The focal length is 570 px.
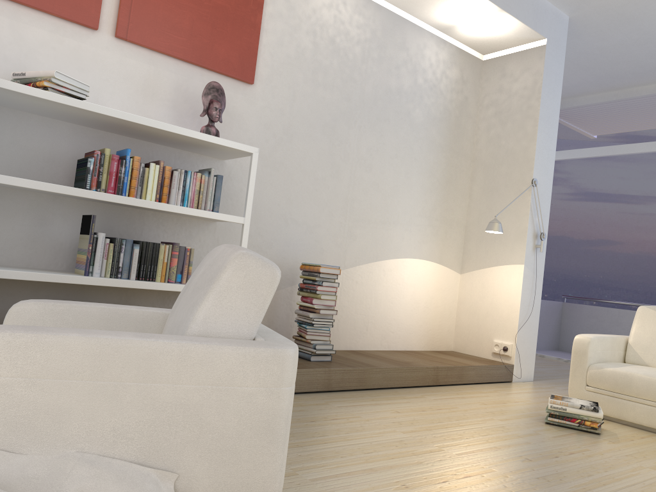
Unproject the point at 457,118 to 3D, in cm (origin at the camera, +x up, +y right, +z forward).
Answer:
(128, 129, 568)

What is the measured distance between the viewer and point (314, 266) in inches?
163

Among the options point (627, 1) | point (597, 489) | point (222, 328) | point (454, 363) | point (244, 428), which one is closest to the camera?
point (244, 428)

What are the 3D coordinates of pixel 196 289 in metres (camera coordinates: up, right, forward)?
(-0.14, -0.42, 1.81)

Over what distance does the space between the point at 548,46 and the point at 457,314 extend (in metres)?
2.73

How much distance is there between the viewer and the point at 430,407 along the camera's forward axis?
12.3 ft

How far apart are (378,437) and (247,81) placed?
2629mm

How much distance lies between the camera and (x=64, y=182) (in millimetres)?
3403

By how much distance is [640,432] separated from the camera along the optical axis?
372 centimetres

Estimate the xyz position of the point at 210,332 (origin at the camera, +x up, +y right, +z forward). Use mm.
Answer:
(-253, -342, 1655)

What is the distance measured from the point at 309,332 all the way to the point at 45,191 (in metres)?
1.95

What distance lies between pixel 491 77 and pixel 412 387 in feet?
10.8

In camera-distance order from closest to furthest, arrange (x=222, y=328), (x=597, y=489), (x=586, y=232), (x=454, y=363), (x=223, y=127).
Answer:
(x=222, y=328)
(x=597, y=489)
(x=223, y=127)
(x=454, y=363)
(x=586, y=232)

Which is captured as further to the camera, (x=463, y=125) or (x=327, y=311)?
(x=463, y=125)

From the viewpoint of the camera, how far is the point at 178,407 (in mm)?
1489

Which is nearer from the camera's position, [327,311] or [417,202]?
[327,311]

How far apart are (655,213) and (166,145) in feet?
33.9

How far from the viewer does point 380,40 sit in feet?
16.4

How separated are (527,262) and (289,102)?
8.73 ft

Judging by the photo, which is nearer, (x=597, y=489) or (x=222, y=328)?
(x=222, y=328)

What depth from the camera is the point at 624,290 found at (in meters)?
11.0

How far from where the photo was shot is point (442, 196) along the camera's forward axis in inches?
220

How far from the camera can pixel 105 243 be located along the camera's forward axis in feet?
10.5
